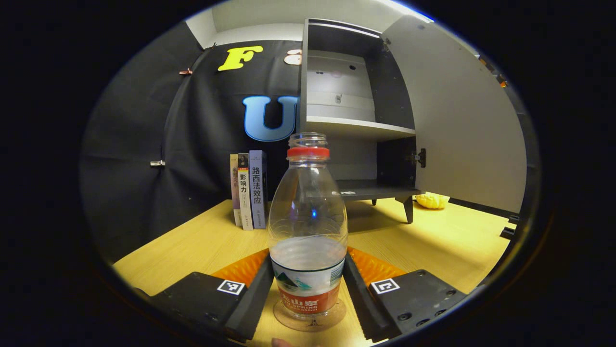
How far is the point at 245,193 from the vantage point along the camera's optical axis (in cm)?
40.7

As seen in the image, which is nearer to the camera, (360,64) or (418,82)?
(418,82)

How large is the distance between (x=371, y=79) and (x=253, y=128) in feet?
2.230

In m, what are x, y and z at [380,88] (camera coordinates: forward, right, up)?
(0.537, 0.332, 0.443)

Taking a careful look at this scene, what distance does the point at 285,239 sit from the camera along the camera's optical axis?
0.311 feet

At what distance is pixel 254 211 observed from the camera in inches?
16.99

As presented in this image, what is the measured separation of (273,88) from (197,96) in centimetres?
48.1

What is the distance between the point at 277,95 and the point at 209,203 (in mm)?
778

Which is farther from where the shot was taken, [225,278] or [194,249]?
[194,249]

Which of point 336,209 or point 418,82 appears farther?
point 418,82

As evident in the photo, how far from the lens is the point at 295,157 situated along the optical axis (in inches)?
4.11

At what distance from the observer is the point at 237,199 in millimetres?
428

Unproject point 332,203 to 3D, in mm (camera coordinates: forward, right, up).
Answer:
(100, 17, -21)

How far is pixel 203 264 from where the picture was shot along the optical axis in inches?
8.54

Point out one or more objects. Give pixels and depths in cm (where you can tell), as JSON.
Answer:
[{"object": "cabinet", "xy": [353, 130], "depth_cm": 40.5}, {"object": "coaster", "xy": [309, 316]}, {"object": "counter", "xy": [202, 246], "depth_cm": 28.6}, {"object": "bottle", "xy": [308, 232], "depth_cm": 9.3}]

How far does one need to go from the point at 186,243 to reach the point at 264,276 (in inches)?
14.23

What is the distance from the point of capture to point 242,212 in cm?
41.8

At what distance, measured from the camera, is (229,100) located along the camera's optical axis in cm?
68.5
